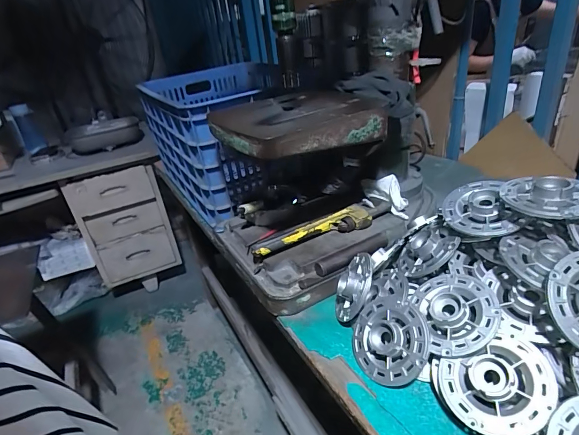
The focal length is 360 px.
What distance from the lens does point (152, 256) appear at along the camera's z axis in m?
1.72

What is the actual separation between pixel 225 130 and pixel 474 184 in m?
0.40

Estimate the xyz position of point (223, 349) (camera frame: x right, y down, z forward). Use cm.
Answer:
(-26.6, 53.2, 145.4)

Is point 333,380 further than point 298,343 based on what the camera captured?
No

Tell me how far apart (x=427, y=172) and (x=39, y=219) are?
1.77 m

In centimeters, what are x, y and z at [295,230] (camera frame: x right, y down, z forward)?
(1.1, 2.4, 68.8)

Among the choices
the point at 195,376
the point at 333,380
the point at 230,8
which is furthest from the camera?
the point at 230,8

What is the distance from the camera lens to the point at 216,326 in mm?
1551

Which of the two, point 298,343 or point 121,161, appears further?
point 121,161

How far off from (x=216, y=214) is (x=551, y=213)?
26.44 inches

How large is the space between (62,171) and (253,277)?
4.279 feet

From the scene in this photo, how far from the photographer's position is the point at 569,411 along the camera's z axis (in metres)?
0.35

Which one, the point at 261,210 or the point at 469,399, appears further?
the point at 261,210

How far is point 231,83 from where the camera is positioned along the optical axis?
53.02 inches

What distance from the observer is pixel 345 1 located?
3.312 ft

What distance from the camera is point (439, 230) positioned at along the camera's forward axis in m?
0.55

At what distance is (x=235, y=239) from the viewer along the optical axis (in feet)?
2.53

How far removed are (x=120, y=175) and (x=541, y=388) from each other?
1541 mm

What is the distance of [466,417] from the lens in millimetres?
387

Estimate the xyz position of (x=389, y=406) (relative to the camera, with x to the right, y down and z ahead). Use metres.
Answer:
(0.122, 0.231, 0.439)

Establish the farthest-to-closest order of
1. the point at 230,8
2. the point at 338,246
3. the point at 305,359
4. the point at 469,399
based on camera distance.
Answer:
the point at 230,8 → the point at 338,246 → the point at 305,359 → the point at 469,399

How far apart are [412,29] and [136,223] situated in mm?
1397

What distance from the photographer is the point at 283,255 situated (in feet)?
2.12
